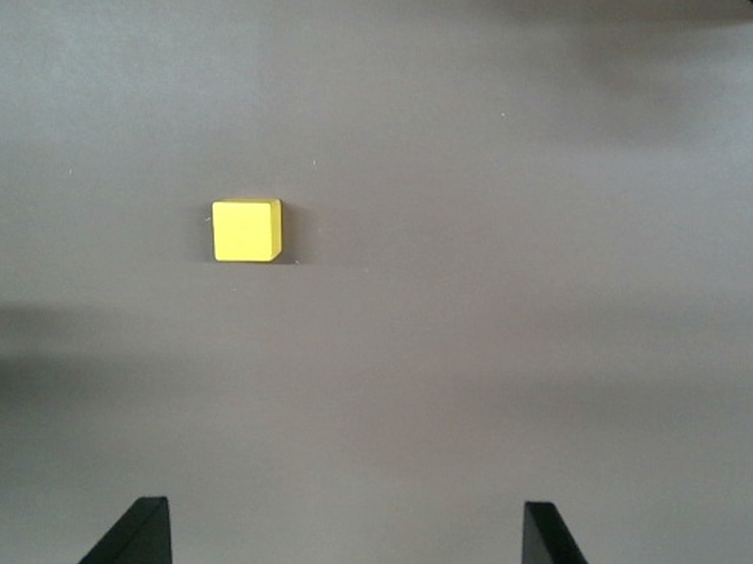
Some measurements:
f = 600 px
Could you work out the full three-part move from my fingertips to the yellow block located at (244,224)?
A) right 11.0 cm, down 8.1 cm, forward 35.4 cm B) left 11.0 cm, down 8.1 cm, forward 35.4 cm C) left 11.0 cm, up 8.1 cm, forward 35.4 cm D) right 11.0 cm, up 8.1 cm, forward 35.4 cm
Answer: C) left 11.0 cm, up 8.1 cm, forward 35.4 cm
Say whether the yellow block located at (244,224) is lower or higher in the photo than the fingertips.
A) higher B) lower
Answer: A) higher
